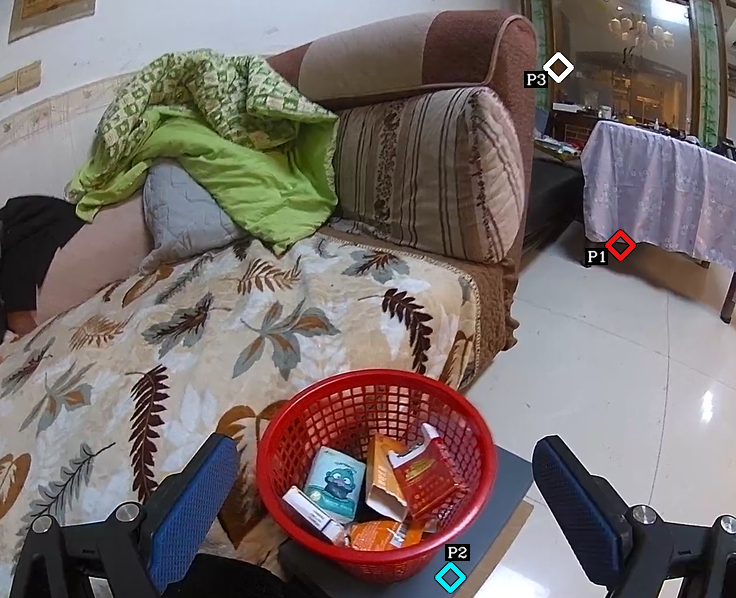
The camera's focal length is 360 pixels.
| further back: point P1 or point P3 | point P3 |
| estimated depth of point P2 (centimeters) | 30.8 |
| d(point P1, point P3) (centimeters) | 198.4 |
